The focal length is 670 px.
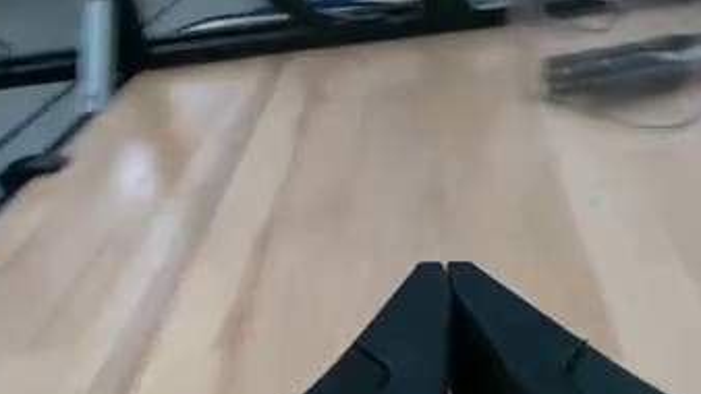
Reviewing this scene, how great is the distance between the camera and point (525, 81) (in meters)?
0.50

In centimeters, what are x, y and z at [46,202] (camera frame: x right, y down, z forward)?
(-20.9, 0.3, 46.9)

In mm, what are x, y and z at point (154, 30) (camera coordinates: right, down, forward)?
(-196, -168, 671)

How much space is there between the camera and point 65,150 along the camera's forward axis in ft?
1.75

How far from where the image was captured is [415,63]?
0.56m

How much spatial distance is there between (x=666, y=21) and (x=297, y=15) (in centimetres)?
33.1

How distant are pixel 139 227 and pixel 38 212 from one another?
0.287ft

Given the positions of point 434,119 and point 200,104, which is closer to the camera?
point 434,119

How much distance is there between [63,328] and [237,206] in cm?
12.1

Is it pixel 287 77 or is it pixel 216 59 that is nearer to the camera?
pixel 287 77

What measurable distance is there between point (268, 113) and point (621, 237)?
0.958 feet

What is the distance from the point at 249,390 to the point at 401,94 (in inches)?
11.30

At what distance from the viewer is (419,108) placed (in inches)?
19.29

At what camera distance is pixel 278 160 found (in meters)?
0.46

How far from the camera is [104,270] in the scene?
38.9 centimetres

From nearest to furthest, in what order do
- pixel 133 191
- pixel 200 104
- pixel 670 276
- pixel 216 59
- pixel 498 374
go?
pixel 498 374, pixel 670 276, pixel 133 191, pixel 200 104, pixel 216 59

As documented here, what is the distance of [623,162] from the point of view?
38.7 cm

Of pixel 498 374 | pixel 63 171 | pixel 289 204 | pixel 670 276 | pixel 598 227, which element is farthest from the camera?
pixel 63 171

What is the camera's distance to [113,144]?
1.731 ft

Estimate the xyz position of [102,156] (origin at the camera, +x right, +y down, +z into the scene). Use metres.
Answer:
(-0.188, -0.031, 0.513)

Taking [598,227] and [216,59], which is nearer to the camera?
[598,227]

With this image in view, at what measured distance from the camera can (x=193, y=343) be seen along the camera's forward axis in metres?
0.33

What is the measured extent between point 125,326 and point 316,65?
322 millimetres
